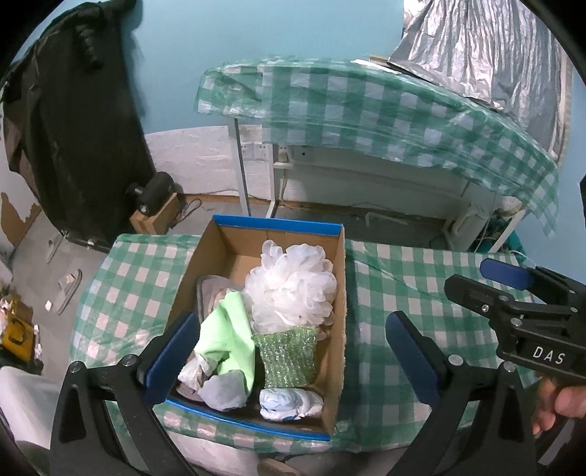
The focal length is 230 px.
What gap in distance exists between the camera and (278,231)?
1.236ft

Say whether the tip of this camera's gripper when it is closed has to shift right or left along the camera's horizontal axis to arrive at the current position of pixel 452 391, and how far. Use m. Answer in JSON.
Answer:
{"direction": "right", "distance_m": 0.052}

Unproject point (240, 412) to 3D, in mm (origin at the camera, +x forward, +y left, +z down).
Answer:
(238, 69, 226)

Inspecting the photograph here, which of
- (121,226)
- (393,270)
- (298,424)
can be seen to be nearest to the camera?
(298,424)

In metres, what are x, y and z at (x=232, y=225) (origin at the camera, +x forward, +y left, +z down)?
(0.380, 0.104, -0.036)

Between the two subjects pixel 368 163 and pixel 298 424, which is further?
pixel 368 163

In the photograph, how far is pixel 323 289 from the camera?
0.27 m

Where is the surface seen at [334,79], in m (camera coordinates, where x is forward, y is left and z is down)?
(0.320, -0.078, -0.303)

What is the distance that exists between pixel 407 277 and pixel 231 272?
0.35m

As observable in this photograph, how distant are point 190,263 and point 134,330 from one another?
21.4cm

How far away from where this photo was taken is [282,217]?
1.04m

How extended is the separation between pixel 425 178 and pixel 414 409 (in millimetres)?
888

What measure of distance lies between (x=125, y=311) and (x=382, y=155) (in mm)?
617

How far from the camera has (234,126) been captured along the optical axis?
44.5 cm

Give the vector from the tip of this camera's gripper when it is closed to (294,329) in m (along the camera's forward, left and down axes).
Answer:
(0.124, -0.003, 0.063)

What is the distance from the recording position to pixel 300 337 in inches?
9.93

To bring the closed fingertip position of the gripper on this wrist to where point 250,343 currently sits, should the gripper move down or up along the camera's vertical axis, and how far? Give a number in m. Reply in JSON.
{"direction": "down", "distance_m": 0.081}

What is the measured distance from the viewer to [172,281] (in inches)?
16.38

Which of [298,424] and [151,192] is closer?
[298,424]

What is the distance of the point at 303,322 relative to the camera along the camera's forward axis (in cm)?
26.4

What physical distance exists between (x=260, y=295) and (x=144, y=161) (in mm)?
1058

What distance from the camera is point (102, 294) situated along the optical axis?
1.197 feet

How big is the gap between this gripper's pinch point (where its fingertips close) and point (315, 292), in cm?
13.7

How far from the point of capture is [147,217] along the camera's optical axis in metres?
0.89

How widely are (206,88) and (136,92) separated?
698 mm

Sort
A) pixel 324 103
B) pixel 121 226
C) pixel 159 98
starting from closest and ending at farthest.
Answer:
pixel 324 103 → pixel 159 98 → pixel 121 226

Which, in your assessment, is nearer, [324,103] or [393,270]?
[324,103]
